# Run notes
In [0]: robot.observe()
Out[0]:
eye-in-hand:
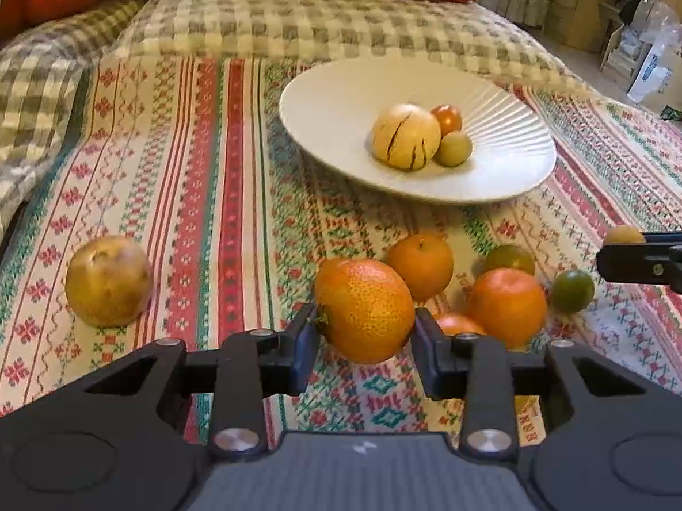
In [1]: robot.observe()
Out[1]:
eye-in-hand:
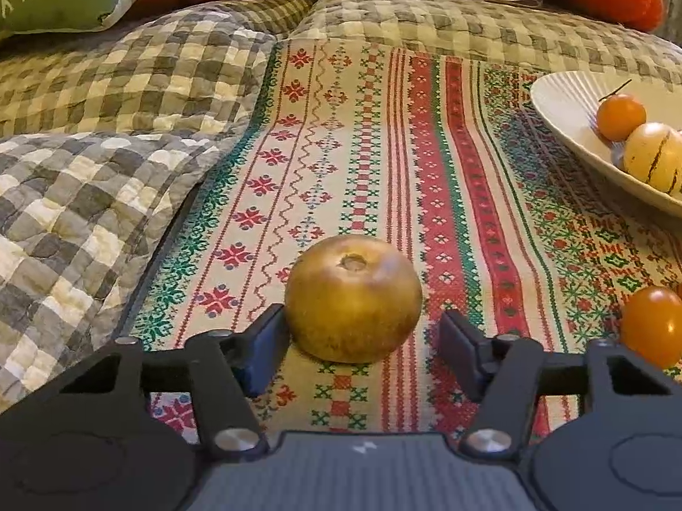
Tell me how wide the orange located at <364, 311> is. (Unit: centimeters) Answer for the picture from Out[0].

Approximately 3 centimeters

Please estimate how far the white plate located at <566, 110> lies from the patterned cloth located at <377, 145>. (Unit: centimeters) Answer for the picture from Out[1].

Approximately 14 centimeters

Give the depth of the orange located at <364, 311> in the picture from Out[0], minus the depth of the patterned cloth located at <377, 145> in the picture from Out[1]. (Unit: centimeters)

-15 centimeters

